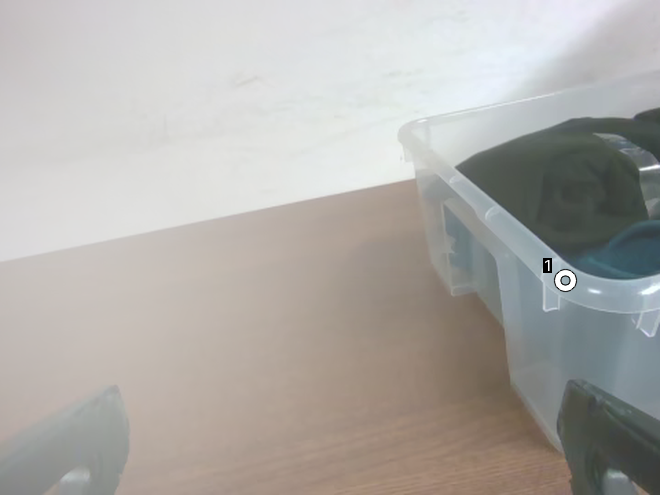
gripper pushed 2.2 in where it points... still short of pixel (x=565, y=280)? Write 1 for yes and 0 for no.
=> 1
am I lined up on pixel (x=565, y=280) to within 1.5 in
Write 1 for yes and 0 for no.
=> 0
